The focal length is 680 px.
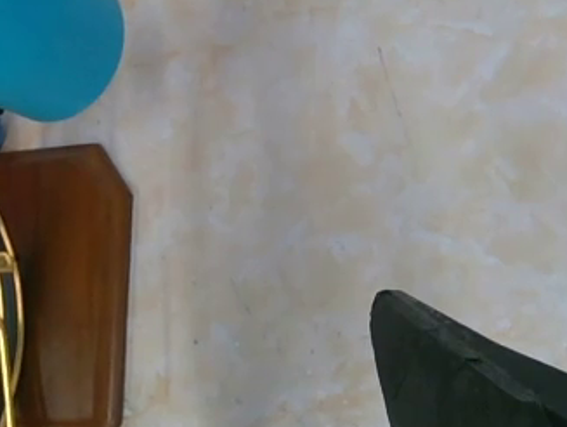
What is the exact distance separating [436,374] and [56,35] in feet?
0.726

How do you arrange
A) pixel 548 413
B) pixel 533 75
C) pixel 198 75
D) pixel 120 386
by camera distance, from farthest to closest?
pixel 198 75 → pixel 120 386 → pixel 533 75 → pixel 548 413

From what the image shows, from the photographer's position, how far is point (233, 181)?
42.0 cm

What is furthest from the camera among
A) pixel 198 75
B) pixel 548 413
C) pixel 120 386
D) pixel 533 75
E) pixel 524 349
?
pixel 198 75

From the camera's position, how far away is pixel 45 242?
0.430 meters

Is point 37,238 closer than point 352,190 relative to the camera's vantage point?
No

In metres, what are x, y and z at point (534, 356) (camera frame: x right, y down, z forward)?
(0.123, 0.071, 0.358)

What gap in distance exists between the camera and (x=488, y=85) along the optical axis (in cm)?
38.9

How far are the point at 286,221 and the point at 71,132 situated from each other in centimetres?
17.0

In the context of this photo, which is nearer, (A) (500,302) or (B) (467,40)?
(A) (500,302)

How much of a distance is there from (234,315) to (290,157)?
10.0 centimetres

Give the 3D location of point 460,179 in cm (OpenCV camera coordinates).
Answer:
(9.4, -1.8, 38.3)

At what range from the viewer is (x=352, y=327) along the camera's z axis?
384 mm

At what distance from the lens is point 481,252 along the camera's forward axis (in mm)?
373

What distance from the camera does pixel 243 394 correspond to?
39.2 cm

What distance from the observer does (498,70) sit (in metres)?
0.389

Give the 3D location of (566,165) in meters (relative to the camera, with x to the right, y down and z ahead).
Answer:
(0.143, -0.025, 0.370)

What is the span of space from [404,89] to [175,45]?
0.154 metres

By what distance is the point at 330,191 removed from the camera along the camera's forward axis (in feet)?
1.317

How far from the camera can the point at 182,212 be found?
0.425 meters

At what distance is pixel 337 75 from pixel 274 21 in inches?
2.24

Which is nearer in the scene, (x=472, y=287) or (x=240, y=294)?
(x=472, y=287)

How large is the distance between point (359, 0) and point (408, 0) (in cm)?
2.9
